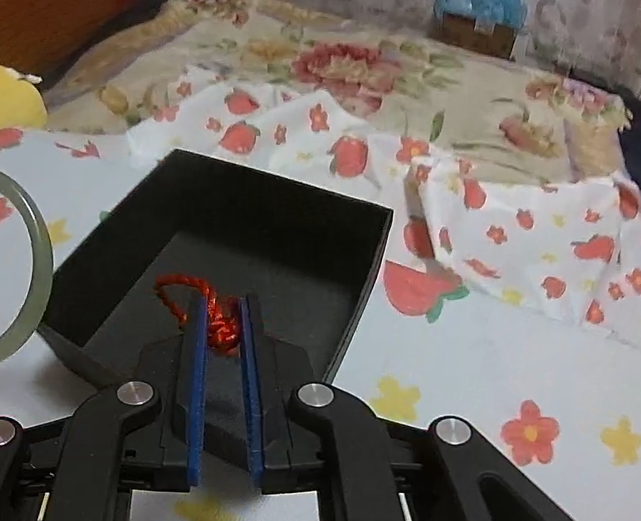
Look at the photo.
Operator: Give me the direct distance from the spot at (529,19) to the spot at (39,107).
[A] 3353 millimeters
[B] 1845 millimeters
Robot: B
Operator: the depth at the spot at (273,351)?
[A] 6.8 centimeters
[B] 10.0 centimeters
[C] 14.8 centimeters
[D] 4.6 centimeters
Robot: B
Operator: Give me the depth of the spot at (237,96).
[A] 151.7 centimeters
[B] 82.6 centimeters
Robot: B
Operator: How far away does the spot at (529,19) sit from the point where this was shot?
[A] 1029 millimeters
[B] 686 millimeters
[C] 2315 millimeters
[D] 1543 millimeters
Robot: D
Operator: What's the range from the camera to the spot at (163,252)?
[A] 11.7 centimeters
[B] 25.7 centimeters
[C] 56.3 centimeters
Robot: B
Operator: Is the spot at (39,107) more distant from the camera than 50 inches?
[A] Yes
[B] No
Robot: B
